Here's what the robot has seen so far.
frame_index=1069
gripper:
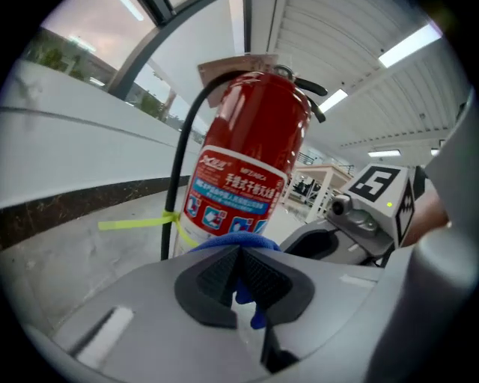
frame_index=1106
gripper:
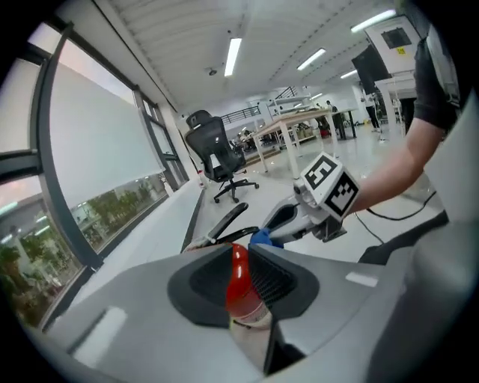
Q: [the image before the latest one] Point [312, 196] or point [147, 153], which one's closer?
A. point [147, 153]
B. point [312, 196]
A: A
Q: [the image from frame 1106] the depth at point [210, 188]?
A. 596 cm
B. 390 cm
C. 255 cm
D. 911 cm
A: C
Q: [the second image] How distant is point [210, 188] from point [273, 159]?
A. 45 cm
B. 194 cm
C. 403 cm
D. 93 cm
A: B
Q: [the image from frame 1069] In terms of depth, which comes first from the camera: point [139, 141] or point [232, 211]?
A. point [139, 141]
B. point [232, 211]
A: B
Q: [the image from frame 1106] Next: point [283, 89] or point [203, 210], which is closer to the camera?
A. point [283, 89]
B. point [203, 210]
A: B
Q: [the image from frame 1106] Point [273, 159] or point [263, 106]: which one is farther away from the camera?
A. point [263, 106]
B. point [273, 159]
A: A
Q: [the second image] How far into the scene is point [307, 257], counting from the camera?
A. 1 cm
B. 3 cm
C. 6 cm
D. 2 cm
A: C
